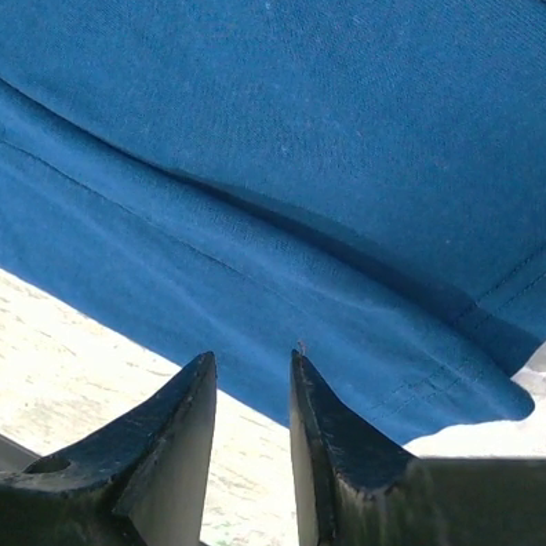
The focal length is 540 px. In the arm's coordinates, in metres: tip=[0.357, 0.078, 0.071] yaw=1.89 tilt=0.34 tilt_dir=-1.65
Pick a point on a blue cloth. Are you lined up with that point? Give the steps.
Blue cloth: at (399, 171)
Where the gripper would land: (299, 263)
Gap right in the image ≈ 0.027 m
Gap up in the image ≈ 0.035 m
Image right, in the arm's axes = (cos(yaw), sin(yaw)) = (cos(1.89), sin(1.89)) = (-0.314, 0.949)
Image up, in the arm's axes = (-sin(yaw), cos(yaw)) = (-0.949, -0.314)
Move = gap right * image right + gap up * image up = 0.027 * (-0.314, 0.949) + 0.035 * (-0.949, -0.314) = (-0.042, 0.015) m
New position = tip + move = (0.357, 0.078) + (-0.042, 0.015) = (0.315, 0.093) m
Distance to move = sqrt((-0.042)^2 + 0.015^2) = 0.045 m
Lined up (within 0.02 m)? 0.045 >= 0.02, so no
